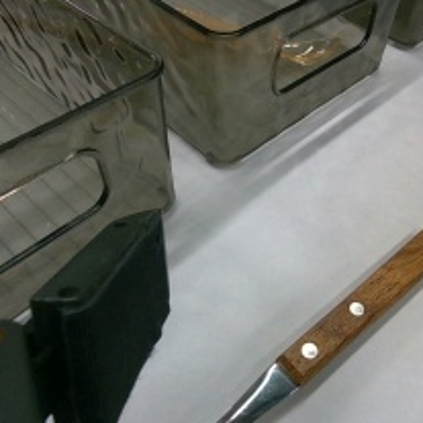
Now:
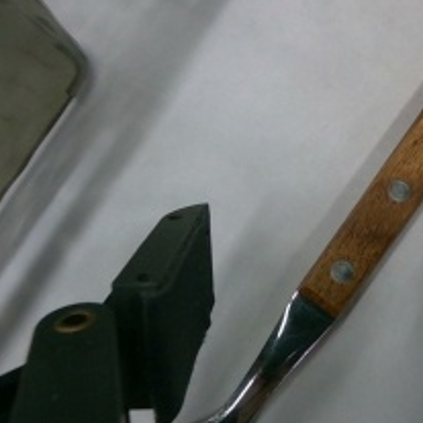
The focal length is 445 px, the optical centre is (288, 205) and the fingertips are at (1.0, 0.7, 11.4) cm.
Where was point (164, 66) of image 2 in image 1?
[220, 213]
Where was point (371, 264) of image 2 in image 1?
[332, 352]
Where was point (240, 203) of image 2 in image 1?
[248, 302]
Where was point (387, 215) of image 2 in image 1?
[347, 322]
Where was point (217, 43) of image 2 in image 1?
[256, 208]
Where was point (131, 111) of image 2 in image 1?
[192, 233]
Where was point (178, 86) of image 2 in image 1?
[226, 226]
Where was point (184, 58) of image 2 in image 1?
[234, 211]
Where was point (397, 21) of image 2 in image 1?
[371, 218]
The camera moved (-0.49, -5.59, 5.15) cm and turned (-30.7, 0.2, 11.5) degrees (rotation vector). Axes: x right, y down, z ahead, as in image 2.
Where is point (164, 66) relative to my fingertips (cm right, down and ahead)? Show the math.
In image 1: (220, 213)
Lens distortion: small
Corrected for the turn = (220, 213) rotated by (30.7, -0.2, -11.5) degrees = (185, -30)
Shift in y = -30 - 66 = -96 px
Pixels from centre = -30 - 205 = -235 px
Depth = (focal length × move down - pixels from centre × move ahead) / shift = (445 × (-5.59) - (-235) × 5.15) / (-96) = (-2487.55 - (-1210.25)) / (-96) = -1277.3 / (-96) = 13.3 cm
Right of the camera = (x - centre x) × depth / focal length = (164 - 288) × 13.3 / 445 = -3.7 cm
Down from the camera = (y - centre y) × depth / focal length = (66 - 205) × 13.3 / 445 = -4.2 cm
Offset = (right, down, depth) - fingertips = (-3.7, -4.2, 13.3) - (1.0, 0.7, 11.4) = (-4.7, -4.9, 1.9) cm
Is that point where the fingertips would close? no
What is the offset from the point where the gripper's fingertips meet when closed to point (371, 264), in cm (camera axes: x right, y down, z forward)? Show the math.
In image 1: (332, 352)
Lens distortion: small
Corrected for the turn = (332, 352) rotated by (30.7, -0.2, -11.5) degrees = (333, 97)
Shift in y = 97 - 264 = -167 px
Pixels from centre = 97 - 205 = -108 px
Depth = (focal length × move down - pixels from centre × move ahead) / shift = (445 × (-5.59) - (-108) × 5.15) / (-167) = (-2487.55 - (-556.2)) / (-167) = -1931.35 / (-167) = 11.6 cm
Right of the camera = (x - centre x) × depth / focal length = (371 - 288) × 11.6 / 445 = 2.2 cm
Down from the camera = (y - centre y) × depth / focal length = (264 - 205) × 11.6 / 445 = 1.5 cm
Offset = (right, down, depth) - fingertips = (2.2, 1.5, 11.6) - (1.0, 0.7, 11.4) = (1.2, 0.8, 0.2) cm
Is that point where the fingertips would close? yes
